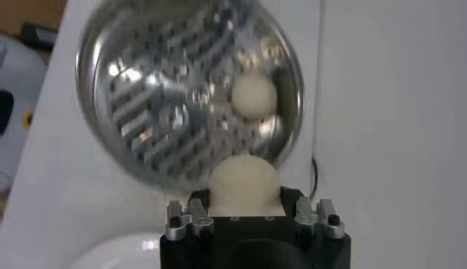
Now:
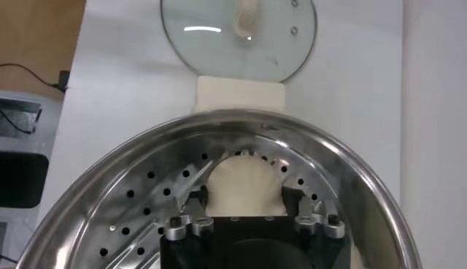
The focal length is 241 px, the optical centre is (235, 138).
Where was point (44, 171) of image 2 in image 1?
[9, 106]
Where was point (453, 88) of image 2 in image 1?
[345, 34]
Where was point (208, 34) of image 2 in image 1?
out of view
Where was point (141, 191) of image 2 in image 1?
[143, 35]
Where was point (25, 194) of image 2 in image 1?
out of view
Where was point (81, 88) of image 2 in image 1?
out of view
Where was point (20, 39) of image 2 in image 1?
out of view
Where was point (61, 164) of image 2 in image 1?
[64, 49]
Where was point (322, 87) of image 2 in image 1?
hidden
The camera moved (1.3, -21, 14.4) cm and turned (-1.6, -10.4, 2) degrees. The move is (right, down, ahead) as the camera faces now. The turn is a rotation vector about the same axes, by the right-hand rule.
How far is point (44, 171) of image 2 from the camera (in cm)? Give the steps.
In image 1: (9, 106)
Lens distortion: small
Without the rotation = (9, 106) rotated by (1.6, 10.4, -2) degrees = (78, 110)
Shift in y = 110 − 171 = -61 px
Pixels from centre = 110 − 138 = -28 px
Depth = (focal length × move down − pixels from centre × move ahead) ÷ shift = (241 × (-21) − (-28) × 14.4) ÷ (-61) = (-5061 − (-403.2)) ÷ (-61) = -4657.8 ÷ (-61) = 76.4 cm
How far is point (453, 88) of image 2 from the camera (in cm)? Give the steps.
In image 1: (345, 34)
Lens distortion: small
Without the rotation = (345, 34) rotated by (1.6, 10.4, -2) degrees = (401, 9)
Shift in y = 9 − 88 = -79 px
Pixels from centre = 9 − 138 = -129 px
Depth = (focal length × move down − pixels from centre × move ahead) ÷ shift = (241 × (-21) − (-129) × 14.4) ÷ (-79) = (-5061 − (-1857.6)) ÷ (-79) = -3203.4 ÷ (-79) = 40.5 cm
